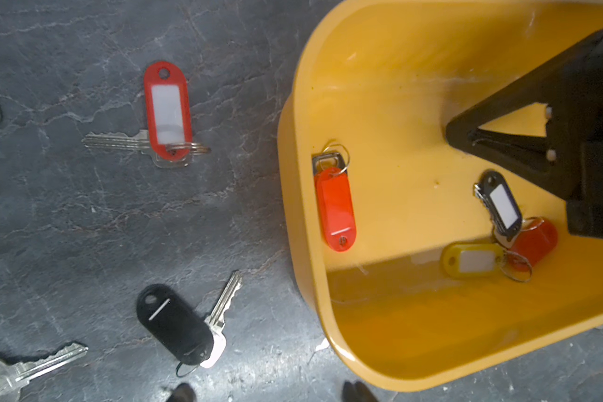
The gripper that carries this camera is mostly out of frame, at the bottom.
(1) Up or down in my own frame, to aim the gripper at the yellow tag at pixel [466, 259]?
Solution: down
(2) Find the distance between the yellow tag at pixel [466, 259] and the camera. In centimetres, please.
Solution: 21.9
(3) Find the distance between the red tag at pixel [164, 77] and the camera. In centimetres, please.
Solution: 16.9
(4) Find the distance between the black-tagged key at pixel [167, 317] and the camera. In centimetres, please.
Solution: 17.0
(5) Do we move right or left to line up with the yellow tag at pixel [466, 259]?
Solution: right
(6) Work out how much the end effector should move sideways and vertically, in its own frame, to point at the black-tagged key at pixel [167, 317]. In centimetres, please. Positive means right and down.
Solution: [-5.5, 3.4]
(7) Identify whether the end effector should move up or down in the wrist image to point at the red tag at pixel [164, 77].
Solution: up
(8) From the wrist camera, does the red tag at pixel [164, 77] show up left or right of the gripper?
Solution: left
